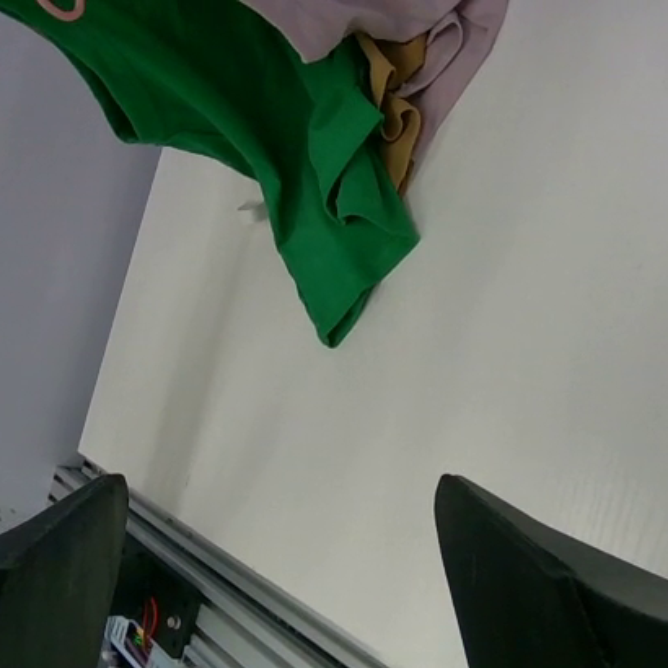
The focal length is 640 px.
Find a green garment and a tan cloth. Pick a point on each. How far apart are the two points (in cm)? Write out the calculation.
Green garment: pixel (201, 77), depth ≈ 48.5 cm
Tan cloth: pixel (396, 64), depth ≈ 51.3 cm
Gap across the image ≈ 15.6 cm
Depth gap = 51.3 - 48.5 = 2.8 cm
Straight-line distance = √(gap across the image² + depth gap²) = √(15.6² + 2.8²) = 15.8 cm
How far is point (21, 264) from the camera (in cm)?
83.1
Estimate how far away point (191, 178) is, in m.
0.79
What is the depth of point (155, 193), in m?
0.86
